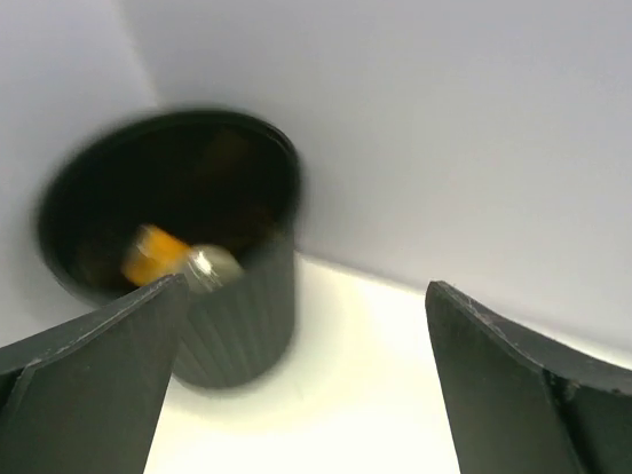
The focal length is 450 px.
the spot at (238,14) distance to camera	406 mm
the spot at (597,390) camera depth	60 mm
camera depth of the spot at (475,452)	101 mm
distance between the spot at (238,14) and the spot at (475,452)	409 mm
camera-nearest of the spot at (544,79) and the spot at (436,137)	the spot at (544,79)
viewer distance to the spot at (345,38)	386 mm
